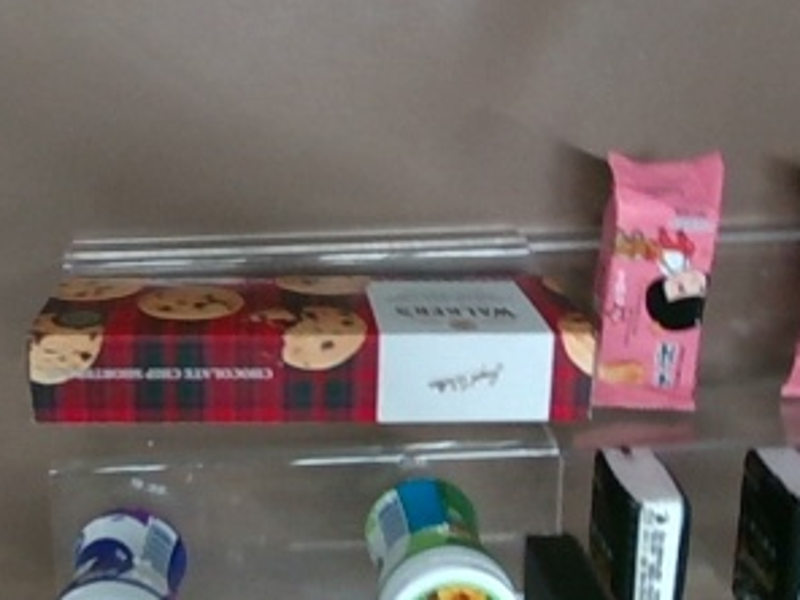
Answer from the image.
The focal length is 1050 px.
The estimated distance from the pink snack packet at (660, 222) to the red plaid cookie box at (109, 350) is 25 centimeters.
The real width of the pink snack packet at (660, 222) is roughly 5 centimeters.
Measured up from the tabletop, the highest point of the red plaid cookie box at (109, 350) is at 11 centimeters.
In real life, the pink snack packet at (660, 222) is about 12 centimeters long.
